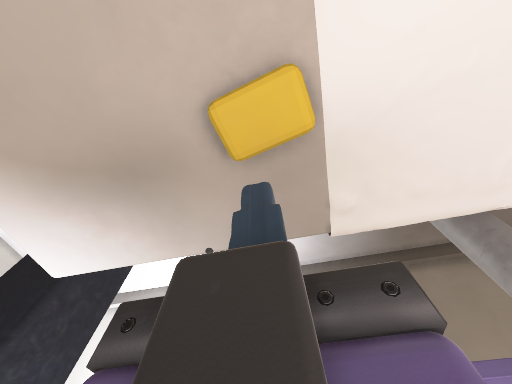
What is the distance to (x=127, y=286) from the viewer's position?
1.731 metres

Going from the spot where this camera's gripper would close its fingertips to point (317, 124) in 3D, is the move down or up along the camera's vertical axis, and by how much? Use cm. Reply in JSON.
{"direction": "up", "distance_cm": 10.3}

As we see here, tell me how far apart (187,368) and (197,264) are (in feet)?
0.072

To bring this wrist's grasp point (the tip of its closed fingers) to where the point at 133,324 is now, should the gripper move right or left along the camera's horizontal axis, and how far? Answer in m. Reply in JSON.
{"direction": "left", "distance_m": 0.041}

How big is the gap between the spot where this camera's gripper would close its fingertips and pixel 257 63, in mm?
206

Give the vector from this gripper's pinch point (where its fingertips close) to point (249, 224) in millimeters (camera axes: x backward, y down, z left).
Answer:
(45, 11, 6)

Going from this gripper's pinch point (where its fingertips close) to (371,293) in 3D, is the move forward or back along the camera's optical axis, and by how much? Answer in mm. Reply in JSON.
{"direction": "back", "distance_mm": 97}

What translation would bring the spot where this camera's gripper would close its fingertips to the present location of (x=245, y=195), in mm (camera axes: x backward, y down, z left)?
(19, -3, 9)

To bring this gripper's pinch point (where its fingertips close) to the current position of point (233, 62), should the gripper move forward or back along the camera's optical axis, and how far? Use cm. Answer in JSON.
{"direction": "forward", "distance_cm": 12.0}

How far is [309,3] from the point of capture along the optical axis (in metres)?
0.249

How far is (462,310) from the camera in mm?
1230

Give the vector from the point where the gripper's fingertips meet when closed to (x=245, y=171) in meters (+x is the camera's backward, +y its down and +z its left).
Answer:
(-0.198, -0.039, 0.020)

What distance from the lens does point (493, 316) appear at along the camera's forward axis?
1176 millimetres

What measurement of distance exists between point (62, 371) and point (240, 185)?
1.229 meters

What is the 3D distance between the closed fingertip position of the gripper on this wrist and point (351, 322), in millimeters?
108

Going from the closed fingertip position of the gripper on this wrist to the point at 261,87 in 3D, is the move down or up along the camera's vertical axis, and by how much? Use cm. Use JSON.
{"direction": "up", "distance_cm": 13.0}

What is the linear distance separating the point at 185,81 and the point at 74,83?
145mm

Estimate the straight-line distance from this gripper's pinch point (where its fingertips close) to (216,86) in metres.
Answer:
0.205

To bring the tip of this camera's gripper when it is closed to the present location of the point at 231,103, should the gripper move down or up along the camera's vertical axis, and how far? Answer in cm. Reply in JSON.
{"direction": "up", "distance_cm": 11.4}

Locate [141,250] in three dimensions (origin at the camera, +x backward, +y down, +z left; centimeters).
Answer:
(-44.4, 11.8, 23.0)
